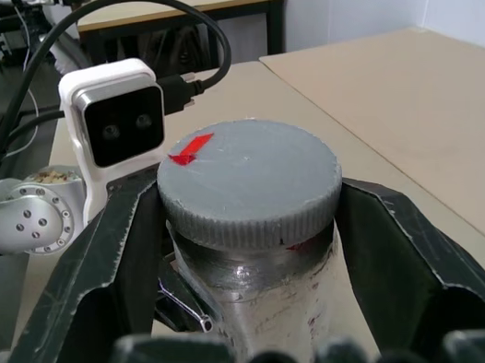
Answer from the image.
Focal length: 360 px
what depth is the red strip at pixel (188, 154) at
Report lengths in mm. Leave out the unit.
102

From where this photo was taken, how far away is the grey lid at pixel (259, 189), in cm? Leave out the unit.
8.7

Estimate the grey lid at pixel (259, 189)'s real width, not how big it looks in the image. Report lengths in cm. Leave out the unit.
4.4

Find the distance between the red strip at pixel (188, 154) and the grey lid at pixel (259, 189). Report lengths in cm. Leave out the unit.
2.5

